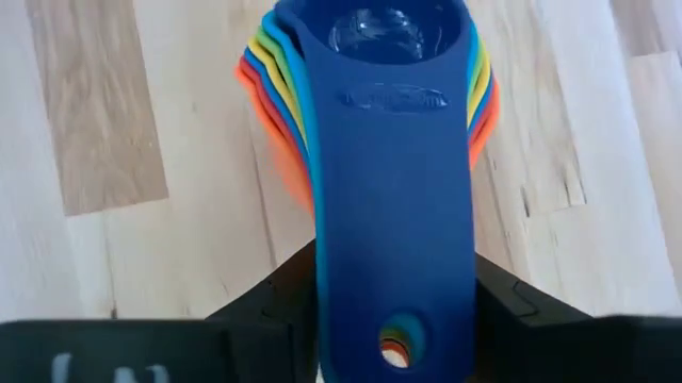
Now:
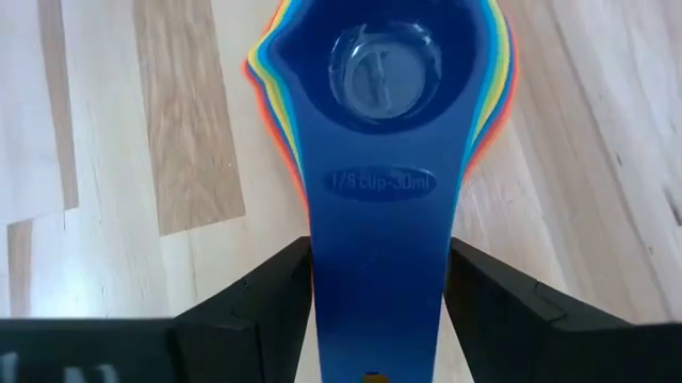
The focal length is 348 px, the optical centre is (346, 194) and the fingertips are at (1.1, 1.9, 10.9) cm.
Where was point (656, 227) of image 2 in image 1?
[513, 219]
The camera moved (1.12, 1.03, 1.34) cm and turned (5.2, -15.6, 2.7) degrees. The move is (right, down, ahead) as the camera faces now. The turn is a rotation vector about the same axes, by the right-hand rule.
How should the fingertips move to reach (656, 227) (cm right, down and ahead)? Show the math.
Same point in image 1: (513, 219)
Lens distortion: small
Without the rotation = (513, 219) rotated by (-5.2, 15.6, -2.7) degrees = (656, 247)
Disparity in y = 247 - 227 = 20 px
Pixels from centre = 247 - 194 = 53 px
Depth = (focal length × move down - pixels from centre × move ahead) / disparity = (348 × 1.03 - 53 × 1.34) / 20 = (358.44 - 71.02) / 20 = 287.42 / 20 = 14.4 cm
Right of the camera ≈ 13.0 cm
Down from the camera ≈ 1.4 cm
From the fingertips = (right, down, depth) - fingertips = (13.0, 1.4, 14.4) - (1.1, 1.9, 10.9) = (11.9, -0.5, 3.5) cm
Would the fingertips close on that exact spot? no
